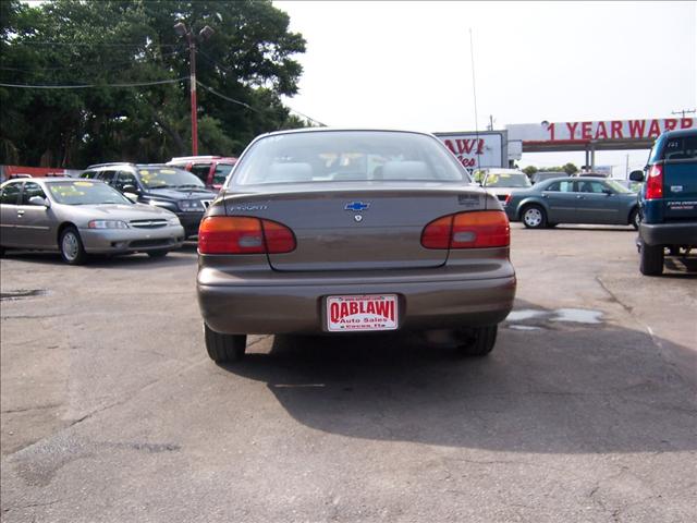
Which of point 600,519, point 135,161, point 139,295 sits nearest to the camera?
point 600,519

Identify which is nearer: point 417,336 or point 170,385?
point 170,385

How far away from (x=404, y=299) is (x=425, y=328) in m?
0.24

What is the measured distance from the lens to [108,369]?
494 cm

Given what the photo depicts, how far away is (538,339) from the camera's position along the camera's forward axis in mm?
5305

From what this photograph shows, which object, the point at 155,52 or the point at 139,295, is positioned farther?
the point at 155,52

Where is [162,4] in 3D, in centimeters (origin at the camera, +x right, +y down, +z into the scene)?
(-1124, -1553, 4216)

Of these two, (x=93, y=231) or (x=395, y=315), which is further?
(x=93, y=231)

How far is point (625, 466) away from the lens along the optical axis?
3.03 meters

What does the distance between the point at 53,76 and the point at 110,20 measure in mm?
6887

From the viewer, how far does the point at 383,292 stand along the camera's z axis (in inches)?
147

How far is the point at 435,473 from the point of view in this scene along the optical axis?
9.91 ft

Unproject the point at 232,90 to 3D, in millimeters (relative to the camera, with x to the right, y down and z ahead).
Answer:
(-8034, -11806, 48219)

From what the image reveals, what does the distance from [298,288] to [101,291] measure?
16.8 ft

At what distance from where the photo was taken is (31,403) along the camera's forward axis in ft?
14.5

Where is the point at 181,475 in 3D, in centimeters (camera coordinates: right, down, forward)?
(-76, 97, 315)

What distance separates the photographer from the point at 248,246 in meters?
3.86

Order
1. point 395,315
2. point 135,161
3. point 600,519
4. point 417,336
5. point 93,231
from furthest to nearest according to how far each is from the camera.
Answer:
point 135,161, point 93,231, point 417,336, point 395,315, point 600,519

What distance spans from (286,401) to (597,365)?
2064mm

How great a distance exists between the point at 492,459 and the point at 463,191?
1532mm

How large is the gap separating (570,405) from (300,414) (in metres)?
1.47

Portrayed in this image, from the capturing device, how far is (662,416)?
3.61 metres

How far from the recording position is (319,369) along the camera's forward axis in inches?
181
